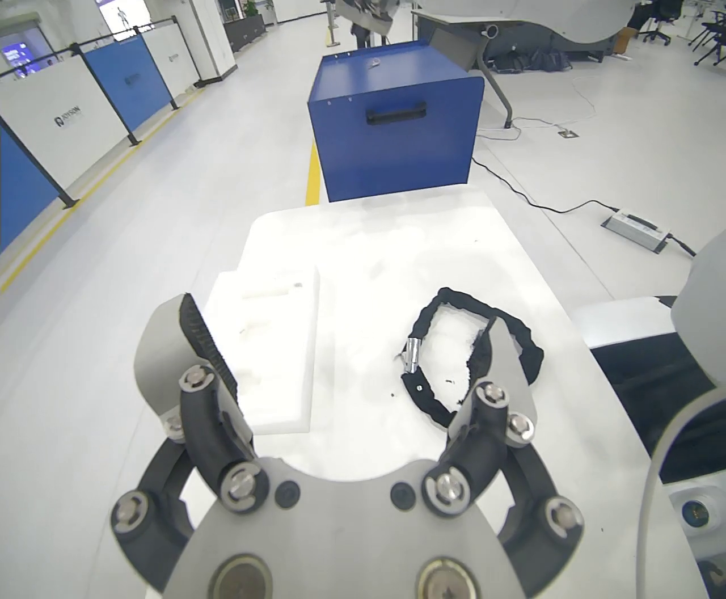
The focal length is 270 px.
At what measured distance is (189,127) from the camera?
3.44 meters

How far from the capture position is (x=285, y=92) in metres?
3.70

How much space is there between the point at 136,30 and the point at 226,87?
144.3 cm

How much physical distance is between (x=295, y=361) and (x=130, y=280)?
1.79 meters

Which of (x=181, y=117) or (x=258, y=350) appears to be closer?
(x=258, y=350)

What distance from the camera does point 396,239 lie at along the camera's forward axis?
23.37 inches

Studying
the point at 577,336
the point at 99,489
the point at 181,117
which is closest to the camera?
the point at 577,336

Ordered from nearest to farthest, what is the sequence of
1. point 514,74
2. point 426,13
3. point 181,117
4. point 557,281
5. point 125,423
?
point 125,423, point 557,281, point 426,13, point 514,74, point 181,117

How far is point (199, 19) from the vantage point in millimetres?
4228

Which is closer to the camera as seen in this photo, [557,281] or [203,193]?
[557,281]

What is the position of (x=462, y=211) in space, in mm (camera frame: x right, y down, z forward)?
(265, -214, 620)

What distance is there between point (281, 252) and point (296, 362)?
31.7cm

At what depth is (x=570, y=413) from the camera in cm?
33.0

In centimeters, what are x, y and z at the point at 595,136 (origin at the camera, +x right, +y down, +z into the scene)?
(192.0, -130.4, 194.5)

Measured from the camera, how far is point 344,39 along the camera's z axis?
533.6 centimetres

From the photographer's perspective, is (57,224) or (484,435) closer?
(484,435)

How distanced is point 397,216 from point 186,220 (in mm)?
1923

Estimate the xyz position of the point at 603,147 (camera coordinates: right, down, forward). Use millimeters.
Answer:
(1876, -1153, 1835)

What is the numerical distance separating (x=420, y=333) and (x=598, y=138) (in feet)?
8.90

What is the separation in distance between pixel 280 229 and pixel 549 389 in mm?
631

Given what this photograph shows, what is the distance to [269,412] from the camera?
0.35 meters

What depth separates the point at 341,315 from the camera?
486 mm

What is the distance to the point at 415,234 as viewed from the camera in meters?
0.59
